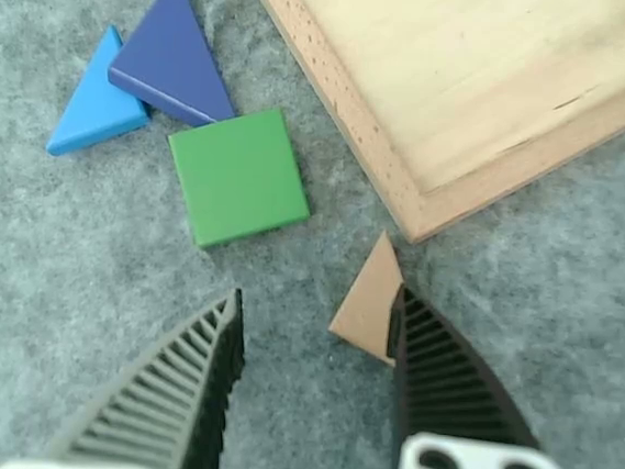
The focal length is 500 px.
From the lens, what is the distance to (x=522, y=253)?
0.142 m

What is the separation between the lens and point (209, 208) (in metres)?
0.129

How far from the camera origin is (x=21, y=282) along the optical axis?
14.0cm

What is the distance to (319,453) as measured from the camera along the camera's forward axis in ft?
0.446

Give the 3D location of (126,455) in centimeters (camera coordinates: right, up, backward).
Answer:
(-2.9, -3.5, -7.8)

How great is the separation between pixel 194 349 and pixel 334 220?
61mm

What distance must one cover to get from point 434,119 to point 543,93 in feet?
0.108

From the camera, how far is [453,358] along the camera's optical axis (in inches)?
4.14

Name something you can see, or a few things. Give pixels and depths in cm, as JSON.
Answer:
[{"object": "tan triangle", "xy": [370, 301], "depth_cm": 13.5}, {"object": "green square", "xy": [240, 177], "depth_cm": 13.1}, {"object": "dark blue triangle", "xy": [170, 60], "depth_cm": 14.3}, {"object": "light blue triangle", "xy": [92, 105], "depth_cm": 14.4}, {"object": "grey desk", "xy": [33, 308], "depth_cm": 13.9}, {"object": "square wooden tray", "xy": [361, 121], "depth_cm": 14.5}]

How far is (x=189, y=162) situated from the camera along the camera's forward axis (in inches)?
5.12

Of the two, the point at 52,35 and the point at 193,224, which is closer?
the point at 193,224

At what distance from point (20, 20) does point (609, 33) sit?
183 mm

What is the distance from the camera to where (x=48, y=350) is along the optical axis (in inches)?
5.39

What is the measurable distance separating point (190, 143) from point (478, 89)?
0.281ft

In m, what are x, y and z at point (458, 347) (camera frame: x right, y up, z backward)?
(0.031, -0.024, -0.108)

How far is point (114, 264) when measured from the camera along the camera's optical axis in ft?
0.465
